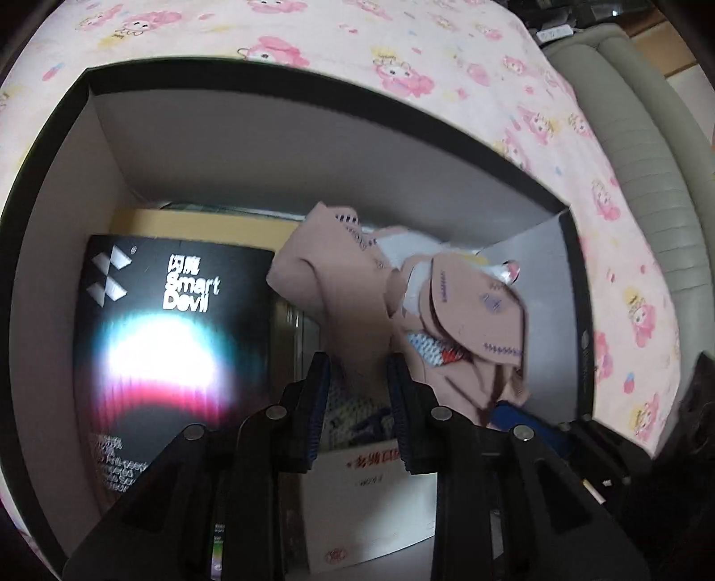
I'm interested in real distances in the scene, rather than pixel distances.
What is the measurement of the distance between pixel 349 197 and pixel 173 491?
15.6 centimetres

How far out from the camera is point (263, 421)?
0.235 ft

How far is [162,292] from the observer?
9.9 centimetres

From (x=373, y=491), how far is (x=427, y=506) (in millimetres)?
44

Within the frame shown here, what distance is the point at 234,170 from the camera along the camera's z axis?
121mm

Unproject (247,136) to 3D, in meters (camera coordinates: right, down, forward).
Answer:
(-0.047, -0.068, 0.101)

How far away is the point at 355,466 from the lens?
0.392ft

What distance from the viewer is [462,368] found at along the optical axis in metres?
0.144

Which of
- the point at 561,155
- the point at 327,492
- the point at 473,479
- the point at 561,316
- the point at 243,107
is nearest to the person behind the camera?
the point at 473,479

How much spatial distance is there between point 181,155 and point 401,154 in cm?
10.8

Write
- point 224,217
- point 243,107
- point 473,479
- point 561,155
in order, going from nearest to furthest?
point 473,479 → point 243,107 → point 224,217 → point 561,155

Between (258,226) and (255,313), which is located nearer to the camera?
(255,313)

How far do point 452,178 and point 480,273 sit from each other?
6.4cm

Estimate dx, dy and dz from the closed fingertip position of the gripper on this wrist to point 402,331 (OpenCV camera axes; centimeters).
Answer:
(2.3, -1.6, 0.1)

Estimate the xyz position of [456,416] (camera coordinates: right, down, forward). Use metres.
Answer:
(0.031, 0.039, 0.075)

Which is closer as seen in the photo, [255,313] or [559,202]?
[255,313]

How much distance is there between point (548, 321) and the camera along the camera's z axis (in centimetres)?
16.7

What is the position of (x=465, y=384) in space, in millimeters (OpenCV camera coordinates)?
(63, 52, 141)

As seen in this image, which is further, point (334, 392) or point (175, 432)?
point (334, 392)

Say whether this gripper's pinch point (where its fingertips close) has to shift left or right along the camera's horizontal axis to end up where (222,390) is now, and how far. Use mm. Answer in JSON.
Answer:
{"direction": "left", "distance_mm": 57}

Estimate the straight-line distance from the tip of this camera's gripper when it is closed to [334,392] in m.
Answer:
0.017

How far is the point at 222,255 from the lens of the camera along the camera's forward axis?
113mm

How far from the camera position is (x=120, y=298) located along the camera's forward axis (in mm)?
90

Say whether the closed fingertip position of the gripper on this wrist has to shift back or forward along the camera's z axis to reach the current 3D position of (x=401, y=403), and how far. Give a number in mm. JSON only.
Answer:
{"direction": "back", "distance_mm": 44}

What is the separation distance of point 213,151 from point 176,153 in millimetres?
20

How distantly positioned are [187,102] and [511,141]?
383 millimetres

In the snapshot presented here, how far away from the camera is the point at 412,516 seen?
4.87 inches
